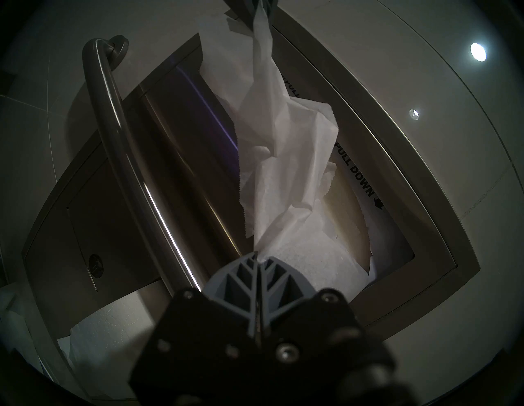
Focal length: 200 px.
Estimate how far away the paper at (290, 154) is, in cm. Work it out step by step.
Actual size ~ 7.4 cm
Edges: (240, 169), (334, 142)
Apparent size = sqrt((334 - 240)**2 + (169 - 142)**2) = 98 px
Depth = focal length * actual size / apparent size = 200 * 7.4 / 98 = 15.1 cm
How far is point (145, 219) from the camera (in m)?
0.172
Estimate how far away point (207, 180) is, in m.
0.231
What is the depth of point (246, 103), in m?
0.138
